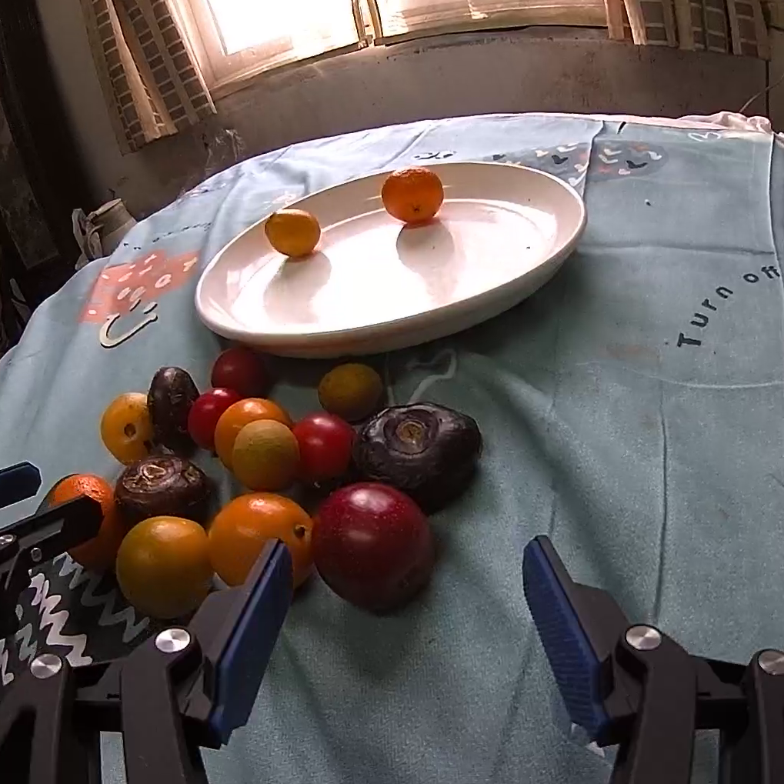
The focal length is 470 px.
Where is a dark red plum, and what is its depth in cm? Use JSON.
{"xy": [374, 544], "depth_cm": 13.3}
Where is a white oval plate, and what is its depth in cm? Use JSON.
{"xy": [380, 302], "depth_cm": 26.7}
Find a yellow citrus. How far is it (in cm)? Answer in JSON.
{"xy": [292, 231], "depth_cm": 32.2}
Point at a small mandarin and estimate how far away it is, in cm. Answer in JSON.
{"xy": [411, 194], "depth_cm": 31.3}
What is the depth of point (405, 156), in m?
0.497
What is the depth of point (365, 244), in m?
0.328
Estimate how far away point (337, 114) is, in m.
0.988
